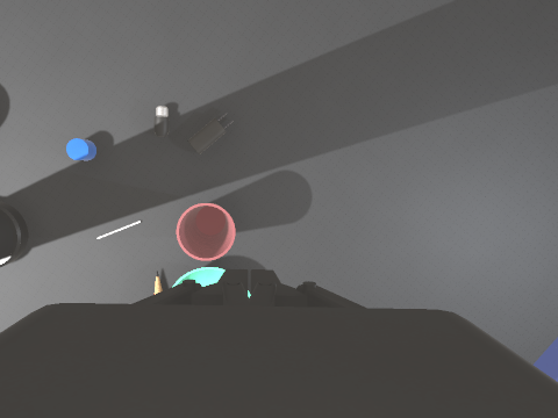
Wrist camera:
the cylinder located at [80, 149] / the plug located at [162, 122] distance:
4.2 inches
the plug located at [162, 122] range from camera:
18.1 inches
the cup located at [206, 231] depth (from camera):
19.6 inches
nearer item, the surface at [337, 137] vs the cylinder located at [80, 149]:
the cylinder located at [80, 149]
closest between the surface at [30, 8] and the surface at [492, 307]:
the surface at [30, 8]
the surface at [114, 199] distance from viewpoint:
18.9 inches
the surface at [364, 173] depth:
20.4 inches
